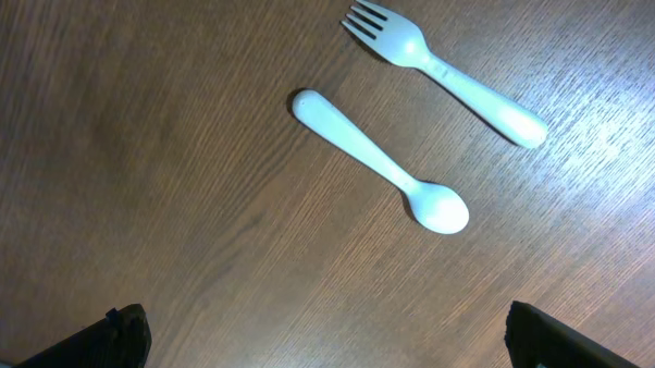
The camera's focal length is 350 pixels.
If y increases upward from the bottom of the image, is the y of the white utensil at (439,208) minus the y of the fork at (391,34) positive or negative?
=> negative
Should a hand pushing the white utensil at (439,208) toward the gripper rest on its left side, camera's view?
=> no
With a dark bar growing down from the image's top, would the fork at (391,34) stay uncovered longer than the white utensil at (439,208)?
=> no
